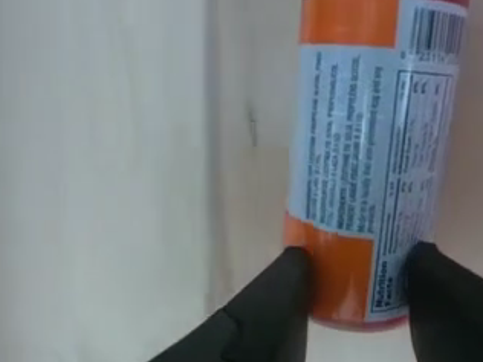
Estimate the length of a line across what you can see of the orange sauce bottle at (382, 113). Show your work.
True size ≈ 3.0 cm
Edges: (296, 107), (450, 119)
Apparent size = √((450 − 296)² + (119 − 107)²) = 154 px
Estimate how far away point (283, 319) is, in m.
0.071
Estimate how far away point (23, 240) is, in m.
0.145
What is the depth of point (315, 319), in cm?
9.9
